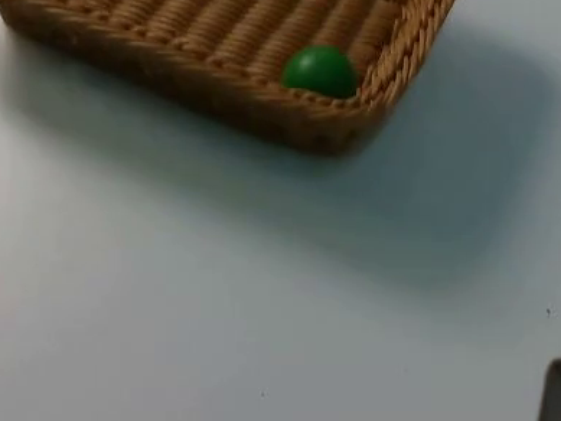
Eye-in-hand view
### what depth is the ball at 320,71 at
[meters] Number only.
0.489

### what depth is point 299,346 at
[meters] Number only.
0.432

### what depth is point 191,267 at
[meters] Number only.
0.454

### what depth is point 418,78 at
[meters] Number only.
0.542

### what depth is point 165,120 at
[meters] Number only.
0.510

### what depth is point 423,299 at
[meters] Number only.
0.452

